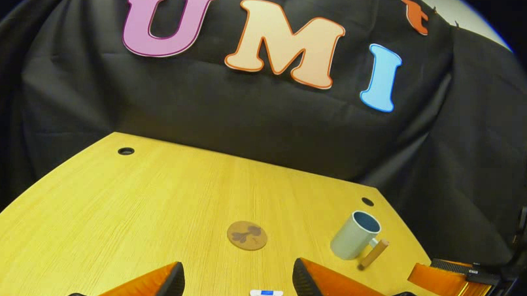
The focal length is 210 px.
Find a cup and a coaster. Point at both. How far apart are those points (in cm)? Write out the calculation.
Cup: pixel (357, 232), depth: about 30.3 cm
Coaster: pixel (247, 236), depth: about 32.9 cm
Gap across the image: about 18.8 cm
Depth gap = 32.9 - 30.3 = 2.6 cm
Straight-line distance = sqrt(gap across the image^2 + depth gap^2) = sqrt(18.8^2 + 2.6^2) = 19.0 cm
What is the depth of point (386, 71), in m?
0.48
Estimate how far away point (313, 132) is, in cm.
60.4
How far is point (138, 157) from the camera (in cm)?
46.8
